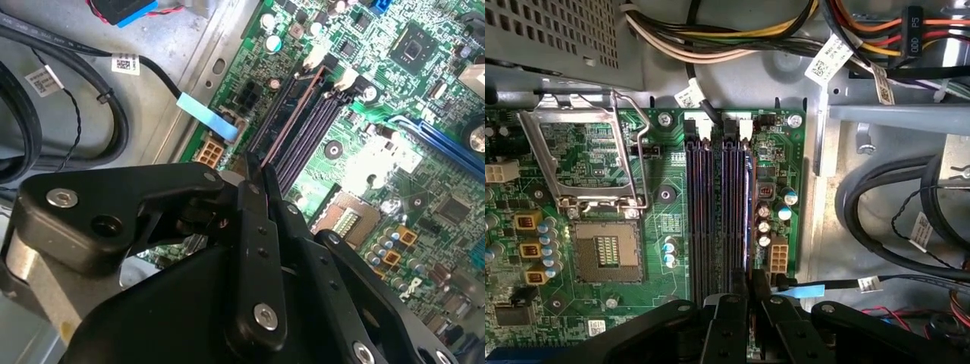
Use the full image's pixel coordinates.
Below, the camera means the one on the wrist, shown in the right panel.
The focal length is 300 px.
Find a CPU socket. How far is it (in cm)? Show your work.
Location: (604, 248)
Edge pixels: (574, 252), (640, 252)
Size in the image = 640 − 574 = 66 px
True size ≈ 4.0 cm
Distance from the camera = focal length × true size ÷ size in the image = 300 × 4.0 ÷ 66 = 18.2 cm
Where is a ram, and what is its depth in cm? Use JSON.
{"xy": [750, 220], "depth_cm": 17.2}
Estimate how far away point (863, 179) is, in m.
0.19
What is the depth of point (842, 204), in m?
0.20
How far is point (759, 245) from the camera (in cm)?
17.9
